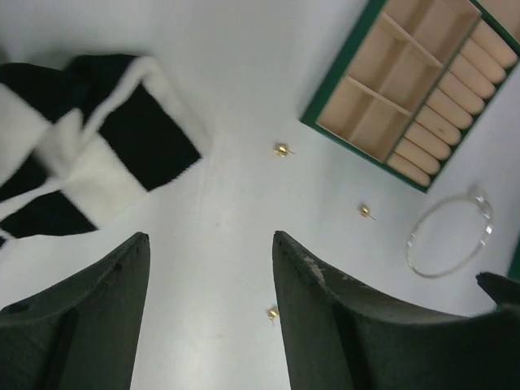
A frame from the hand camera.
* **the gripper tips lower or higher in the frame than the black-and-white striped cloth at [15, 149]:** lower
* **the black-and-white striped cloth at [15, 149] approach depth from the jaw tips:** 6.6 centimeters
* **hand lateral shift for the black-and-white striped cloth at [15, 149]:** 11.0 centimeters to the left
